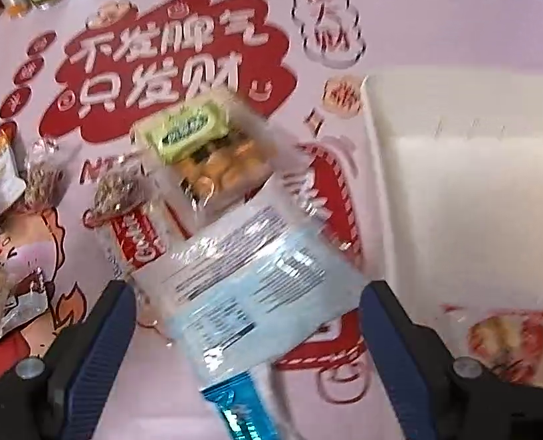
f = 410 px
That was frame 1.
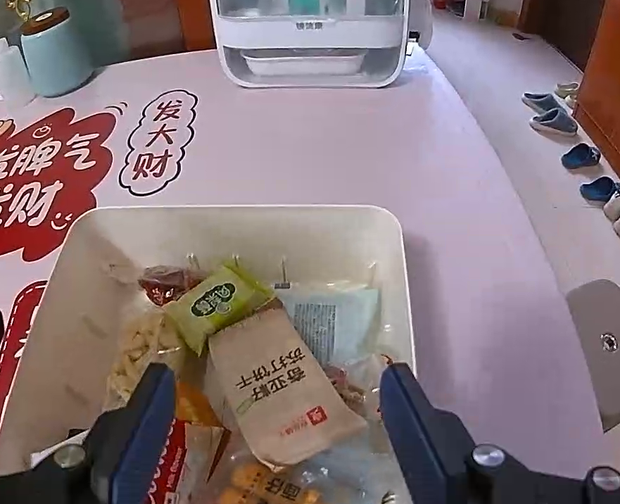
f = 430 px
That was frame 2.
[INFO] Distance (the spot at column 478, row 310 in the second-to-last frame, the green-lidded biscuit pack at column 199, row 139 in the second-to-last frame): 26.6 cm.
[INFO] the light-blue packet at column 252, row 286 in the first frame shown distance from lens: 30.2 cm.
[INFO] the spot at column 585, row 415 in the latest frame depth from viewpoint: 27.9 cm.
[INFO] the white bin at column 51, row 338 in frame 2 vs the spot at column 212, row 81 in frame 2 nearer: The white bin at column 51, row 338 in frame 2.
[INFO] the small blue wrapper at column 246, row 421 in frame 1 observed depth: 26.1 cm.
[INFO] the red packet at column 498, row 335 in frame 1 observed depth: 24.7 cm.
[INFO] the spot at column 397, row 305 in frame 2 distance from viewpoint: 27.5 cm.
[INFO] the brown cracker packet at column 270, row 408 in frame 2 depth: 22.6 cm.
